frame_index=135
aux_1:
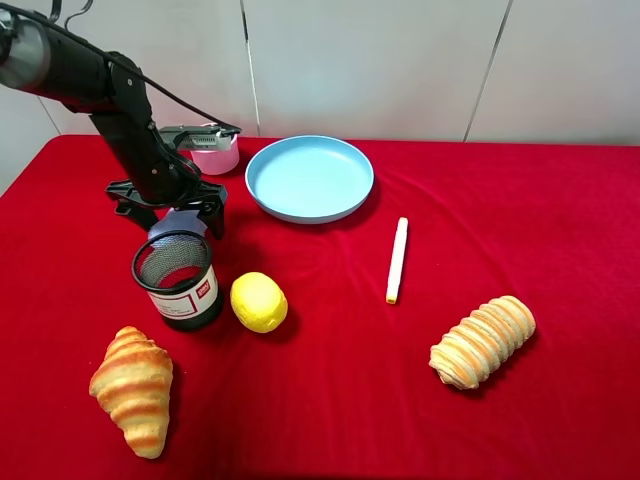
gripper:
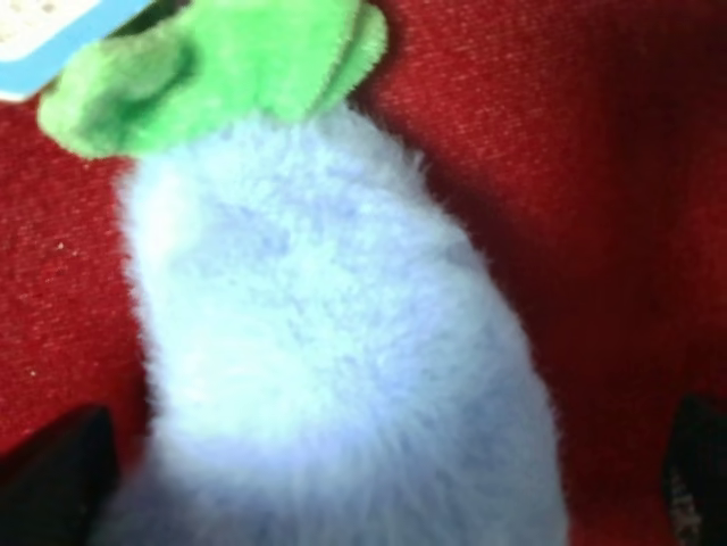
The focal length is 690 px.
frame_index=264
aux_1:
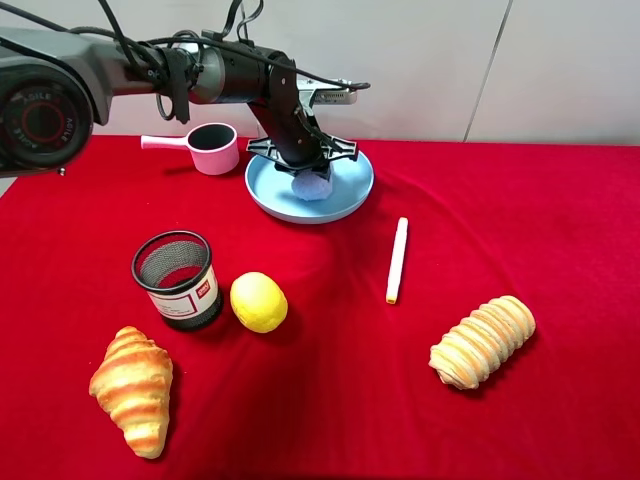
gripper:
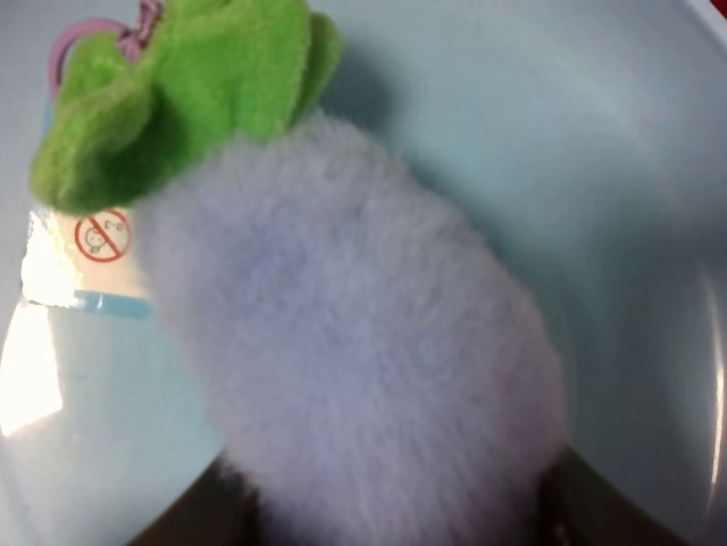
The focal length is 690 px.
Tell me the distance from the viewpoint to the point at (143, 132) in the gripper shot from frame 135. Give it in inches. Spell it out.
four inches
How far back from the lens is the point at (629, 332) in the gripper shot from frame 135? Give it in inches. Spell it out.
six inches
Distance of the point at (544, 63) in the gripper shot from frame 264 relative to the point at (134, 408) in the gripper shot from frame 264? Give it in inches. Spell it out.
five inches
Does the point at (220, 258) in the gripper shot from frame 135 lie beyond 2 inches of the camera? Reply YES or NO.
YES
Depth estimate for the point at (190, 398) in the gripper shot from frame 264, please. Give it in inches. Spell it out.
six inches
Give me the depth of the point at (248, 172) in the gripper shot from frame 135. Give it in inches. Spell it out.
four inches
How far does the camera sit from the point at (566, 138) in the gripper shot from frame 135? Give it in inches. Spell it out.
five inches
